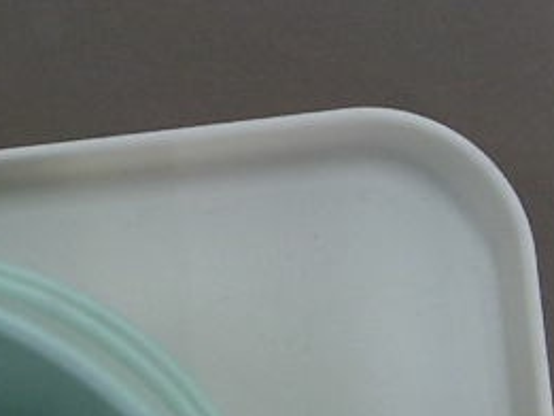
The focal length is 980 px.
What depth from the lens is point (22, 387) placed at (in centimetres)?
20.2

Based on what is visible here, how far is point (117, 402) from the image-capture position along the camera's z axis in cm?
20.4

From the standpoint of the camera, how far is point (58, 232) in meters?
0.23

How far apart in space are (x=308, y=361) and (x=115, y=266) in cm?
4.9

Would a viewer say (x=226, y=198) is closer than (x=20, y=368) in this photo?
No

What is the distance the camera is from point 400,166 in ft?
0.73

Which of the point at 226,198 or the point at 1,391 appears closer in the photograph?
the point at 1,391

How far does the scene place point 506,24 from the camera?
8.79 inches

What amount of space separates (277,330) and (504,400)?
0.05 meters

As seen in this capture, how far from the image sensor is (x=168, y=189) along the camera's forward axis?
22.6 cm

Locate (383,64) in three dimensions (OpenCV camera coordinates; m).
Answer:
(0.024, -0.033, 0.225)

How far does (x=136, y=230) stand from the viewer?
0.23 meters

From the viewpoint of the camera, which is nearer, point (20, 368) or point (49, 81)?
point (20, 368)

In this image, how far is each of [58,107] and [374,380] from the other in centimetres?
9.6

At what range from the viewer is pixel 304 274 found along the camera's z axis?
0.739ft

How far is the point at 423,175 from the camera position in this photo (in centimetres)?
22.3

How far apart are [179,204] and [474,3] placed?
81 mm

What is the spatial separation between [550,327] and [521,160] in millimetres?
38

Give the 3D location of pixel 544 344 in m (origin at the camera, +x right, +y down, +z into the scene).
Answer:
(0.058, 0.030, 0.223)

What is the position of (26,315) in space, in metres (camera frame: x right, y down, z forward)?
(-0.053, 0.023, 0.207)
